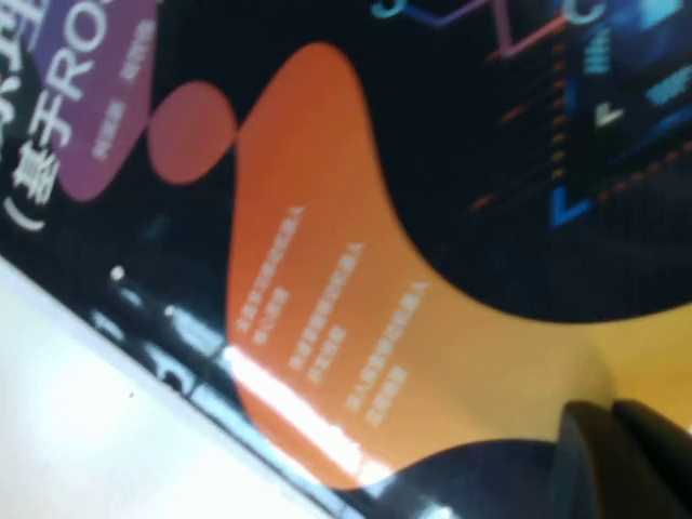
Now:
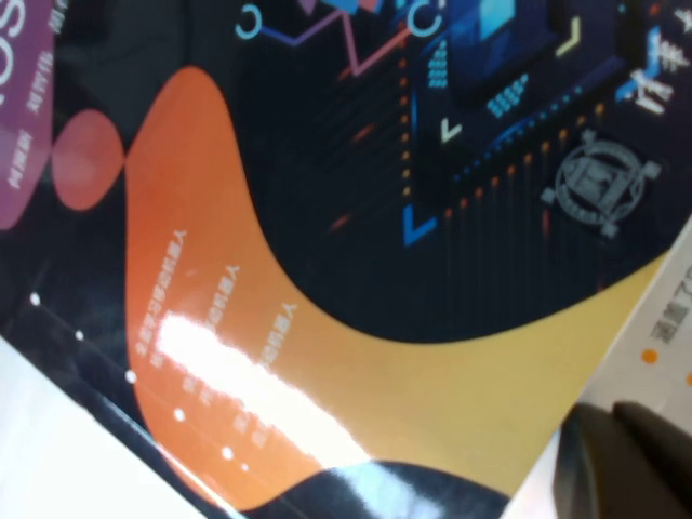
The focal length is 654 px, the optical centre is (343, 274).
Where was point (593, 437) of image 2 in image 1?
on the gripper
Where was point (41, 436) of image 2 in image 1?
[42, 403]
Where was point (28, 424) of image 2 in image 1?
[28, 391]
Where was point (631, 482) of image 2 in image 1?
on the gripper
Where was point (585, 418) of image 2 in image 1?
on the gripper
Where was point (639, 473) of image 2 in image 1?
on the gripper
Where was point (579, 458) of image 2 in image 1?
on the gripper
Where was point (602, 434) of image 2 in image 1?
on the gripper
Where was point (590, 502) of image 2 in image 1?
on the gripper
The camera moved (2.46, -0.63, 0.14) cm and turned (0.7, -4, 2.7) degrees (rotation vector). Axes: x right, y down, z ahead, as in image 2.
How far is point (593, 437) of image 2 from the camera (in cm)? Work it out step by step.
Match in image 1: it moves with the camera, so can't triangulate
Depth by eye ≈ 10.0 cm
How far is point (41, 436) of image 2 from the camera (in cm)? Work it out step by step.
Match in image 1: (42, 403)
Lens distortion: small
Corrected for the turn = (42, 403) rotated by (-0.7, 4, -2.7) degrees = (101, 420)
Shift in x = 101 - 41 = 60 px
Pixels from centre = 101 - 343 = -242 px
Depth = (focal length × move right - pixels from centre × move ahead) / shift = (654 × 2.46 - (-242) × 0.14) / 60 = (1608.84 - (-33.88)) / 60 = 1642.72 / 60 = 27.4 cm
